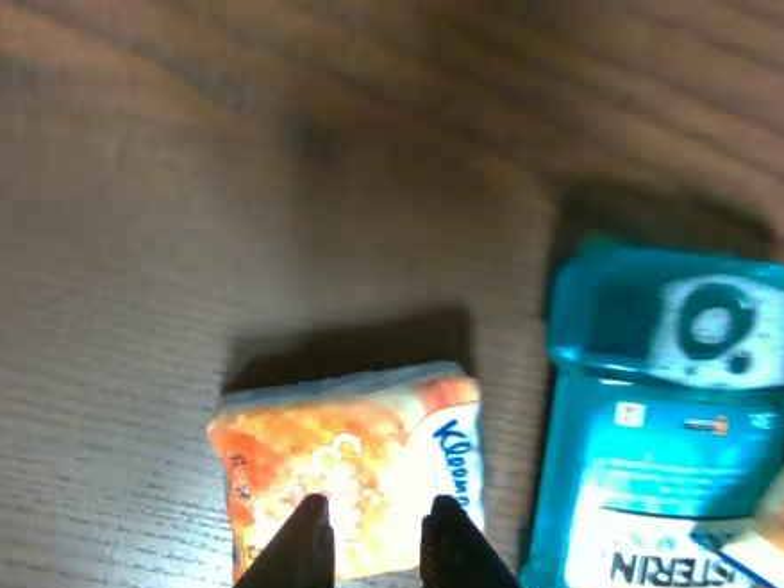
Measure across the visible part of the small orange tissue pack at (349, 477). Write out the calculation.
Physical span: about 6.7 cm
Edges: (227, 497), (480, 456)
Apparent span = sqrt((480 - 227)^2 + (497 - 456)^2) = 256 px
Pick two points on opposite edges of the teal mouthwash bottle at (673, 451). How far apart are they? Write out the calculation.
Physical span: about 6.3 cm
Edges: (547, 434), (780, 466)
Apparent span = sqrt((780 - 547)^2 + (466 - 434)^2) = 235 px
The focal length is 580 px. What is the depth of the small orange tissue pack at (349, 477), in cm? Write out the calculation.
Distance = focal length * physical span / apparent span = 580 * 6.7 / 256 = 15.2 cm
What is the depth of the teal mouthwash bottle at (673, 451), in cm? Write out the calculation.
Distance = focal length * physical span / apparent span = 580 * 6.3 / 235 = 15.5 cm
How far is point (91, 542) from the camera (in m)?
0.173
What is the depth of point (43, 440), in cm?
16.7
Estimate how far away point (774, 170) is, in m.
0.179
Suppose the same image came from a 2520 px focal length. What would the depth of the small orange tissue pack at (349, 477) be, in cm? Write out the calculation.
Distance = focal length * physical span / apparent span = 2520 * 6.7 / 256 = 66.0 cm
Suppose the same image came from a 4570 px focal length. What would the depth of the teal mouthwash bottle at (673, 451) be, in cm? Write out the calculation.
Distance = focal length * physical span / apparent span = 4570 * 6.3 / 235 = 122.5 cm
